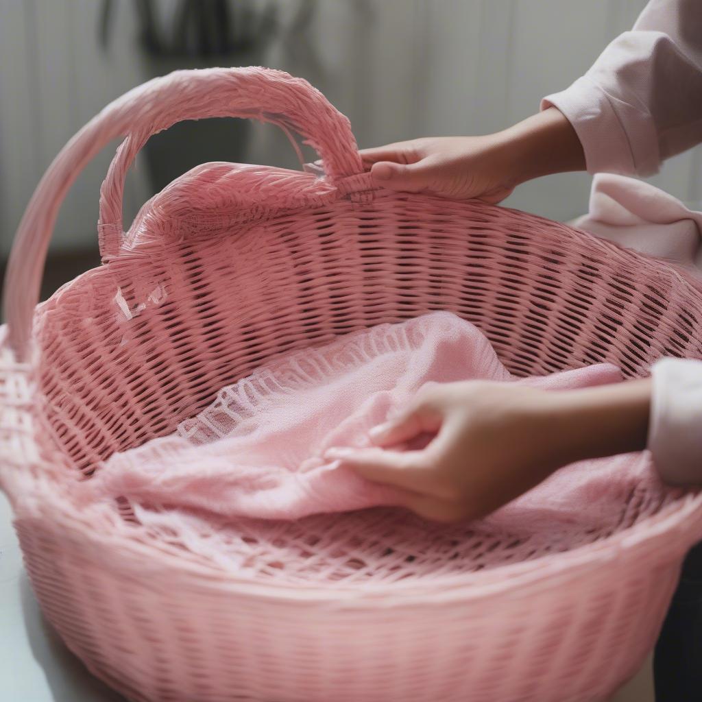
(1) The pink folded cloth seen at <337, 413> — depth?
Solution: 83.4 centimeters.
(2) How far are the white cuff seen at <607, 129> and the wicker basket handle seen at <144, 123> from each other?
Solution: 35.5 centimeters.
(3) What's the depth of the wicker basket handle seen at <144, 123> in this frame?
Solution: 74.4 centimeters.
(4) how far away is the spot at pixel <578, 269> from the camera in this shot
Solution: 92.4 centimeters.
(5) How far is the white cuff seen at <607, 129> from me, looking through this camera?
Solution: 92.9 centimeters.
(6) I'm wondering how far the pink folded cloth seen at <337, 413> is from the spot at pixel <578, 269>.
Solution: 21.6 centimeters.
(7) Does the spot at pixel <270, 83> fall at a range of less than 39 centimeters from the camera?
Solution: No.
(8) At what distance from the camera does the spot at pixel <173, 291> appear?
Solution: 89.9 centimeters.
